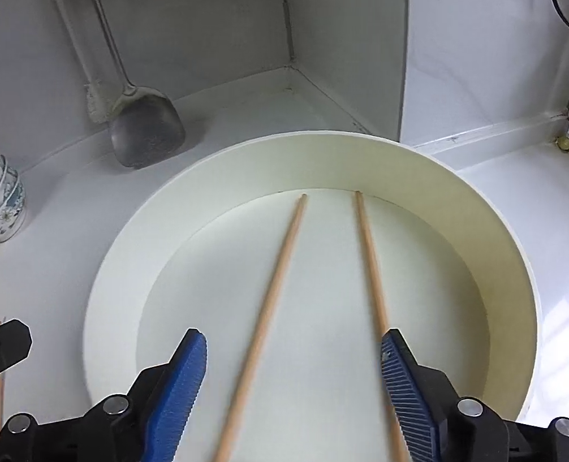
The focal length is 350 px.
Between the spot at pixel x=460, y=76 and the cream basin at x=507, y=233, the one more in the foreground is the cream basin at x=507, y=233.
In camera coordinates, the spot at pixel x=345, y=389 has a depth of 20.2 cm.
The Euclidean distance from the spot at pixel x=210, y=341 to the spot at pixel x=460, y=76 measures 31.7 cm.
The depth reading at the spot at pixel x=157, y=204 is 26.3 cm.
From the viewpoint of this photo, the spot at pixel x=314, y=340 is 22.8 cm away.
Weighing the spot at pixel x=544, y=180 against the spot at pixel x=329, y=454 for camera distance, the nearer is the spot at pixel x=329, y=454.
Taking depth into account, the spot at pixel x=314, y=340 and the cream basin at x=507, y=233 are 15.1 cm apart.
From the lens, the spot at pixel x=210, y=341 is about 23.7 cm away.
